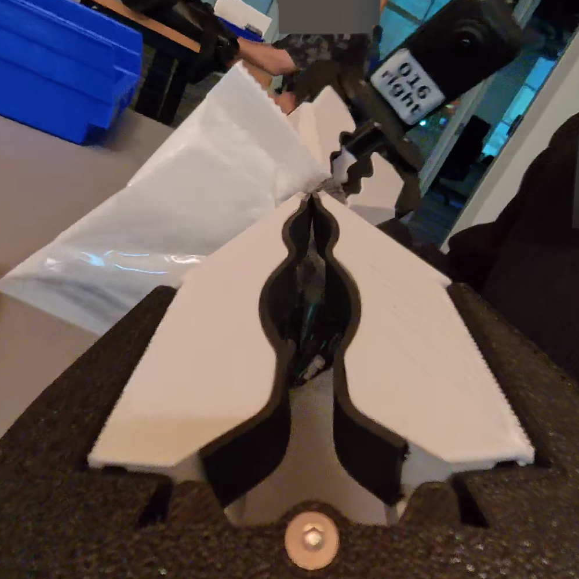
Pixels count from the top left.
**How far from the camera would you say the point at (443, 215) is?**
around 185.1 in

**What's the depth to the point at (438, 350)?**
around 3.2 in

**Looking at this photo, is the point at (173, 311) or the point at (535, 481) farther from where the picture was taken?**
the point at (173, 311)

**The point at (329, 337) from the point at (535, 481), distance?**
around 3.8 in

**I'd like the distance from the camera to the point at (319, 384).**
around 12.0 in

